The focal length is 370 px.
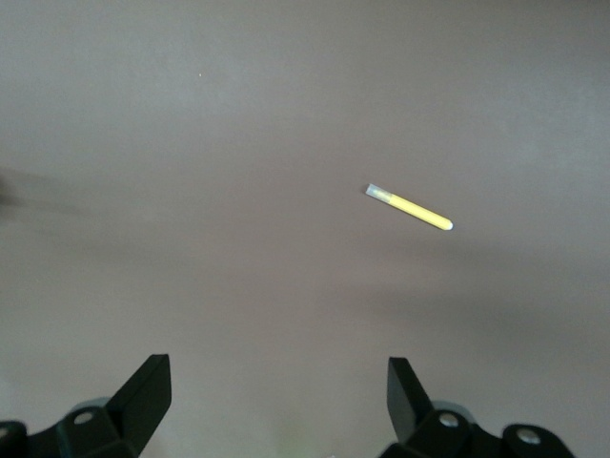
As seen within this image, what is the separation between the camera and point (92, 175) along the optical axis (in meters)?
0.555

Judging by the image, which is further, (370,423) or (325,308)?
(370,423)

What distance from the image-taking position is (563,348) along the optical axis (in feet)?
1.856

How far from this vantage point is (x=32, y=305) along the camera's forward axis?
616 millimetres

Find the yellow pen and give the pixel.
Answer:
(410, 208)

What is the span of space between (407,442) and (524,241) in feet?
1.722

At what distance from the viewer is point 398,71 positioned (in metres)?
0.490

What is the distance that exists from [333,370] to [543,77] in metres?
0.522

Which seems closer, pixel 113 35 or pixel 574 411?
pixel 113 35

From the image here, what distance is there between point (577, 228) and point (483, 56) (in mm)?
276

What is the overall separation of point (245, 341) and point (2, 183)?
45.2 cm

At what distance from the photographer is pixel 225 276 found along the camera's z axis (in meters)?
0.579

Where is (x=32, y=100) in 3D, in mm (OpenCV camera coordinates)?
(-401, -190, 534)

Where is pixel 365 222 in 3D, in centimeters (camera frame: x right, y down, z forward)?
(8.5, -1.1, 54.2)

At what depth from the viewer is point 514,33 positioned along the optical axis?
46.9 cm

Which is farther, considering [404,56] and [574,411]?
[574,411]

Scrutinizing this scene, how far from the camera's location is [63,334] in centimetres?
62.6

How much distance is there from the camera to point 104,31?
1.657ft
